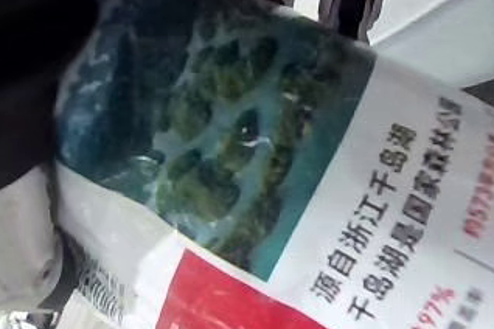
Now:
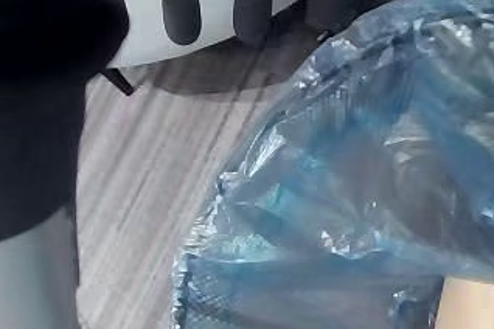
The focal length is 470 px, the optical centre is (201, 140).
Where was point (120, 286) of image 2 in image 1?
hidden
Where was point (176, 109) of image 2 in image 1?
hidden
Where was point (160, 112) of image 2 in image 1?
hidden
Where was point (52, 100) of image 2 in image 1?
on the gripper
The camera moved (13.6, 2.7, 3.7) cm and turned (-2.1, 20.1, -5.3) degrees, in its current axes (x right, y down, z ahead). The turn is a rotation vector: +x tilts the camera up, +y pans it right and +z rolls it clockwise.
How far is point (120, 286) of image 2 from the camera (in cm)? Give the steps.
Same point in image 1: hidden, so can't triangulate
Estimated depth: about 73.2 cm
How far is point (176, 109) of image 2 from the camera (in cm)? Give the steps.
Same point in image 1: hidden, so can't triangulate
Estimated depth: about 86.0 cm
